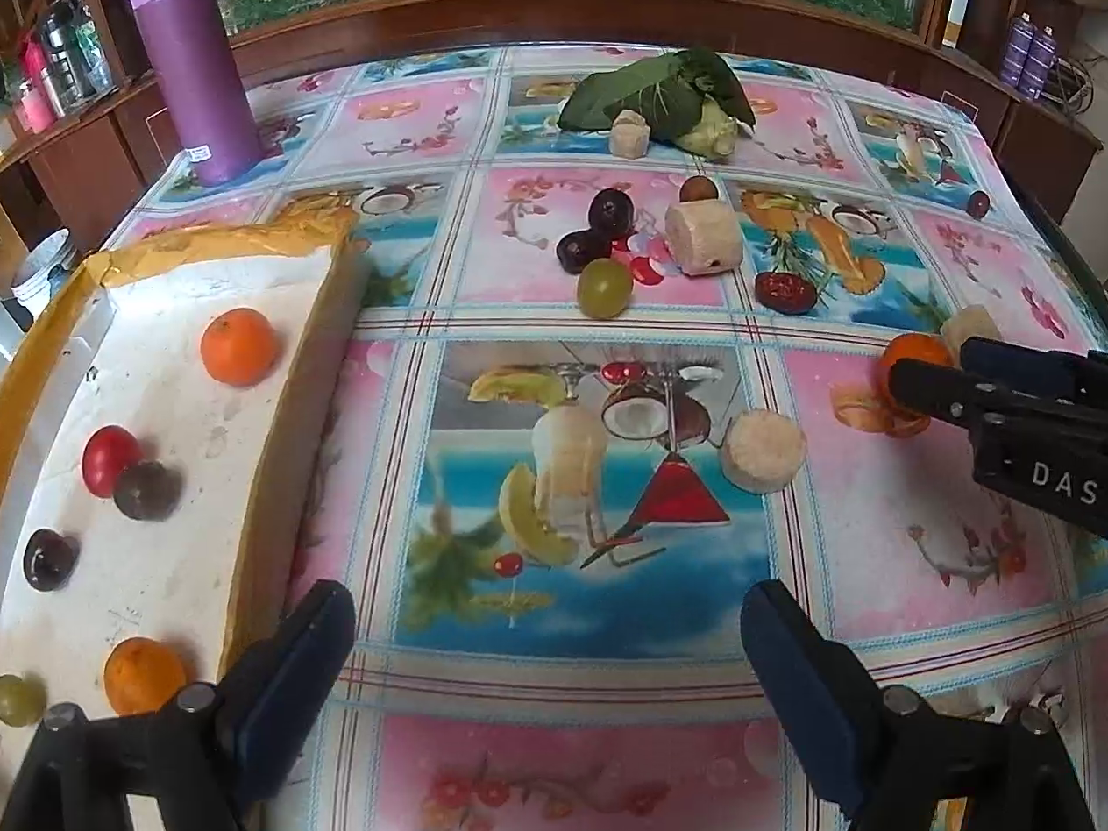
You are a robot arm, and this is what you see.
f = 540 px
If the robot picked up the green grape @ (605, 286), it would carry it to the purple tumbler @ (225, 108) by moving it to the left in the frame.
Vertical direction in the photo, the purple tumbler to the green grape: down.
